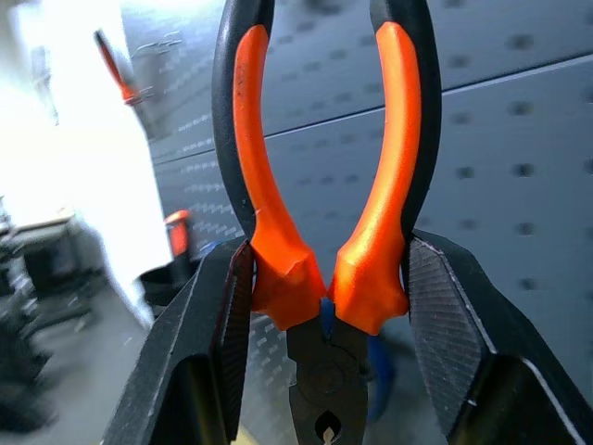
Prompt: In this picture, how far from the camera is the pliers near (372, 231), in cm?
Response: 8.5 cm

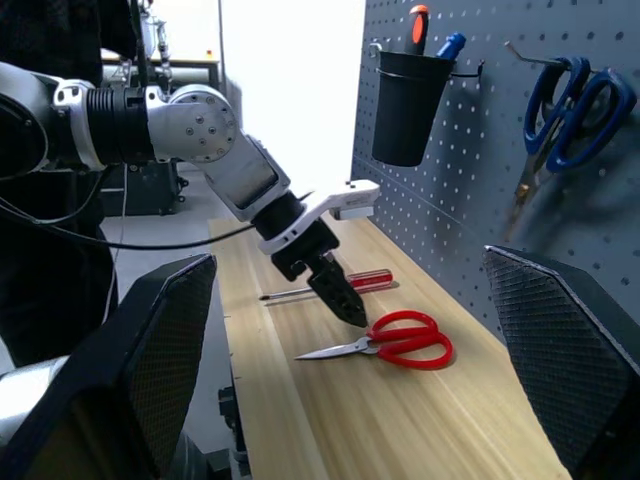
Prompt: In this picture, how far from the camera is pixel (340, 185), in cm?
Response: 38.2 cm

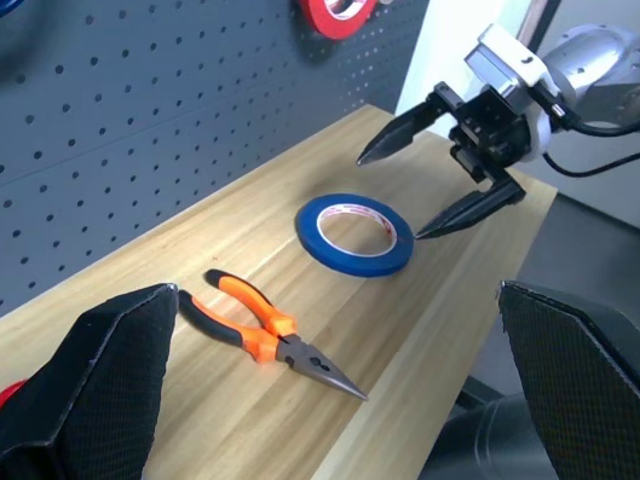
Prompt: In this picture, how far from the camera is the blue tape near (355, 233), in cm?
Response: 48.2 cm

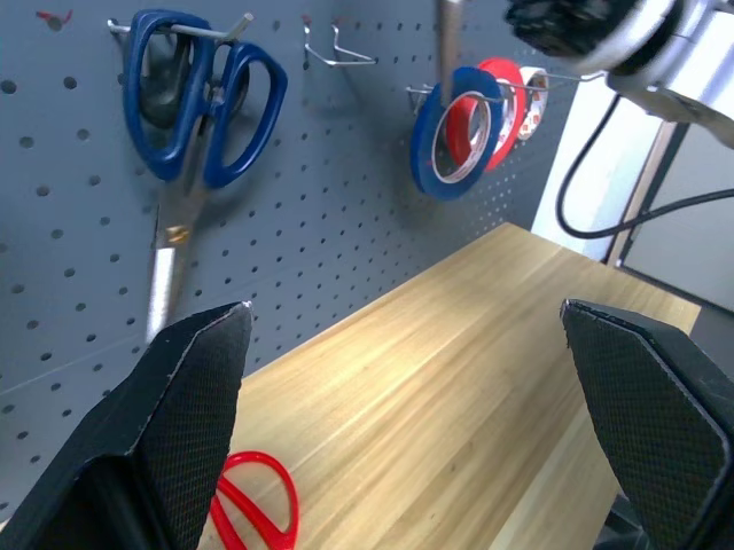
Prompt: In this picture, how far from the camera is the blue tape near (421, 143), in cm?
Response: 37.2 cm

